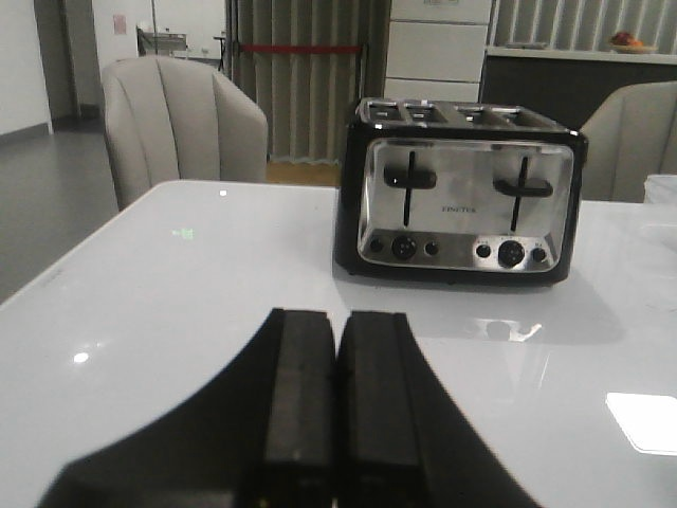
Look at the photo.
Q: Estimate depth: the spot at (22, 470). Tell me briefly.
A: Roughly 12.7 inches from the viewpoint.
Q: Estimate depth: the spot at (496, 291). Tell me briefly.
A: Roughly 22.9 inches from the viewpoint.
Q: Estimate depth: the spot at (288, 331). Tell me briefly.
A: Roughly 4.2 inches from the viewpoint.
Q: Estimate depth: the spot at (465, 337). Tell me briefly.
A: Roughly 19.2 inches from the viewpoint.
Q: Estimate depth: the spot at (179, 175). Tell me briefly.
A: Roughly 60.8 inches from the viewpoint.
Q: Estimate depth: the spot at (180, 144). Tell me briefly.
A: Roughly 60.2 inches from the viewpoint.
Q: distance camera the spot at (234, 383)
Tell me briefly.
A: 3.4 inches from the camera.
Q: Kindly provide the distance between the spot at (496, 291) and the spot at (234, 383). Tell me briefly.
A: Close to 20.9 inches.
